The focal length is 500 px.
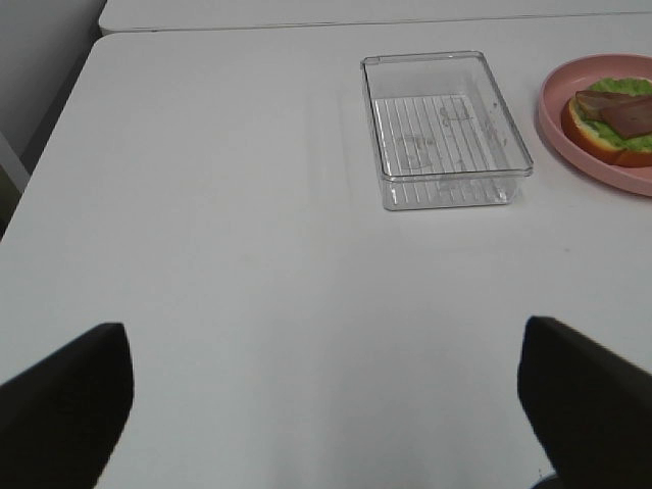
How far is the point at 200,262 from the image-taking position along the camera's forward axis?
1.432ft

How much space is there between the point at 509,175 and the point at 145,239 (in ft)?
1.072

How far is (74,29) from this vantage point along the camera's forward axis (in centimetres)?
67.0

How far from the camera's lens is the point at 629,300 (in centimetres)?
41.0

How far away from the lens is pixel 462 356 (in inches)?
14.98

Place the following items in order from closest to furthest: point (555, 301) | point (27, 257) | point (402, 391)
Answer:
point (402, 391), point (555, 301), point (27, 257)

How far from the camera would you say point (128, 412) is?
0.120 m

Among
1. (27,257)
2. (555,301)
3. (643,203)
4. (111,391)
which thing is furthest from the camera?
(643,203)

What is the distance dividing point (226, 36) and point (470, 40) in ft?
1.060

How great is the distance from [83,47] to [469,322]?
630 mm

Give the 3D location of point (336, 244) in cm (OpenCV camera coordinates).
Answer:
(0.9, 0.0, 44.8)

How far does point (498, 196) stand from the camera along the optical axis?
18.48 inches

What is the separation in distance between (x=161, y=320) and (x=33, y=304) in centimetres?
10.7

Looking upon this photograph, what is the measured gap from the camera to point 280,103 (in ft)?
1.883

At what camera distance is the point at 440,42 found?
65.1 centimetres

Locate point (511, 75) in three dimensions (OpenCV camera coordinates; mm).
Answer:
(224, -205, 604)

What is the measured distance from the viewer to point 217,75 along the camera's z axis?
609 millimetres

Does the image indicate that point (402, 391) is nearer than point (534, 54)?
Yes

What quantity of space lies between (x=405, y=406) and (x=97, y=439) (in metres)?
0.282

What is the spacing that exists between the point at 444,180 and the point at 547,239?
107 mm

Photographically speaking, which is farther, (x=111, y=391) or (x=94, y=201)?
(x=94, y=201)

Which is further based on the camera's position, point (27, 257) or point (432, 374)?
point (27, 257)

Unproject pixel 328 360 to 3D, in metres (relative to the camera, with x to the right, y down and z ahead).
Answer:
(0.002, 0.086, 0.379)
